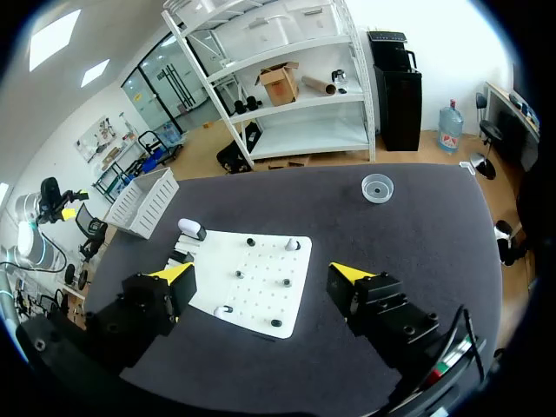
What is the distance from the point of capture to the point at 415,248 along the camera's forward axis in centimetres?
20.2

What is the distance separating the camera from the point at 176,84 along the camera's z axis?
278.6 centimetres

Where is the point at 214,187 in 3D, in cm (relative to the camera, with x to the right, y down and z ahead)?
(-14.6, -4.3, 48.9)

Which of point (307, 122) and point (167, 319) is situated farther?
point (307, 122)

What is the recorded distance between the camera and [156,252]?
0.406 metres

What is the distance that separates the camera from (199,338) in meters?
0.229

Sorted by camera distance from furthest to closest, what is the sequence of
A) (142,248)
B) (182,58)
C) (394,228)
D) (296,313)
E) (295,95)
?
(182,58) → (295,95) → (142,248) → (394,228) → (296,313)

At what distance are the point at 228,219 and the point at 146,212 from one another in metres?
0.281

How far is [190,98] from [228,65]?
264.6 centimetres

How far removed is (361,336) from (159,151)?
3775mm

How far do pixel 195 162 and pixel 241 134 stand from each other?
3.384ft

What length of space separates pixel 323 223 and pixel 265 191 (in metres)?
0.154

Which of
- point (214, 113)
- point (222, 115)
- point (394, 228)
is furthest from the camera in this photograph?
point (214, 113)

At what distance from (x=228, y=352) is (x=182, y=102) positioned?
4.102m

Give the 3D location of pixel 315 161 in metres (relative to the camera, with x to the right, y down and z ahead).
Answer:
(0.428, -0.369, 1.563)

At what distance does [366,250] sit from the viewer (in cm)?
23.8

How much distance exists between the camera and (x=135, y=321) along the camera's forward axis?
0.147 feet

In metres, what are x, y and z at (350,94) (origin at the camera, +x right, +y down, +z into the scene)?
(0.550, -0.720, 0.972)

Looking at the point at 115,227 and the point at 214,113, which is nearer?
the point at 115,227

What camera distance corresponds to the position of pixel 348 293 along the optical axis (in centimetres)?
7.5

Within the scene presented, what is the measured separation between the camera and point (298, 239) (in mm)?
291

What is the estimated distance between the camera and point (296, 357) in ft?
0.571

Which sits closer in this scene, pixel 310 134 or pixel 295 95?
pixel 295 95
